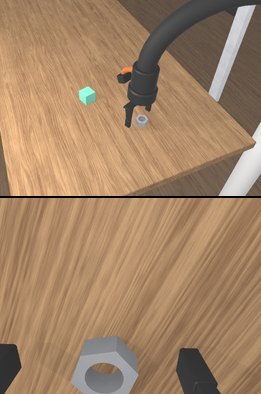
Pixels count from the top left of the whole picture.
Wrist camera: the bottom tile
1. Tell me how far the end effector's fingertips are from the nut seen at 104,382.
About 24 millimeters.
